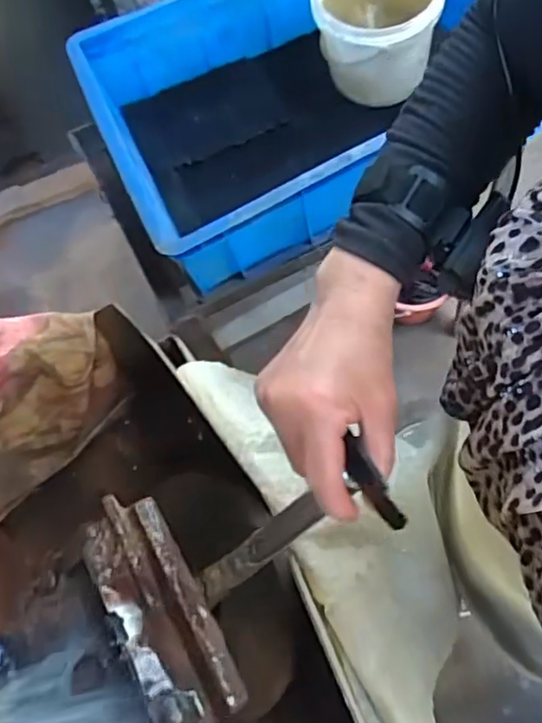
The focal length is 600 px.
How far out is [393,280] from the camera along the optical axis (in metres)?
0.349

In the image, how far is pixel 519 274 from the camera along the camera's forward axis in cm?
26.3

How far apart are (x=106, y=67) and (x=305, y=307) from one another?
22.62 inches

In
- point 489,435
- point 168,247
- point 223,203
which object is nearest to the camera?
point 489,435

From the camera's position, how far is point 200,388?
1.909ft

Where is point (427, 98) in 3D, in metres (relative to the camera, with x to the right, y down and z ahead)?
(0.098, -0.165, 0.353)

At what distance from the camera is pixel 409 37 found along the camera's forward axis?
654mm

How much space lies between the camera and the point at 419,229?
350mm

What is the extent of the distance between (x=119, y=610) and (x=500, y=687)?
3.222 ft

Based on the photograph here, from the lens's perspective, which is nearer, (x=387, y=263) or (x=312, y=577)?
(x=387, y=263)

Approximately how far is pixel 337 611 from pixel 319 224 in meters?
0.416

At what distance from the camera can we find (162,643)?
44.5 centimetres

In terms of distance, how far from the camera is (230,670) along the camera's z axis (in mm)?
417

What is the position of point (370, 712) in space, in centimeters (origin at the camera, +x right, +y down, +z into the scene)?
(8.1, 27.7, 50.8)

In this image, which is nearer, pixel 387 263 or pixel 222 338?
pixel 387 263

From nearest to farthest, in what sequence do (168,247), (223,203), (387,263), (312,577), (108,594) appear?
(387,263) < (108,594) < (312,577) < (168,247) < (223,203)

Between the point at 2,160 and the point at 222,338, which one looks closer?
the point at 222,338

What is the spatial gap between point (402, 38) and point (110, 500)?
0.581m

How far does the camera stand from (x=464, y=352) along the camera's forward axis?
33.0cm

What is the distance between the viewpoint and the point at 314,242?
0.734 m

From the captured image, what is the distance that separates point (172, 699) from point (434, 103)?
417mm

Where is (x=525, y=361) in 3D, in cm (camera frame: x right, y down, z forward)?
(11.3, 0.0, 25.8)

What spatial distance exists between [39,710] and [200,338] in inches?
15.60
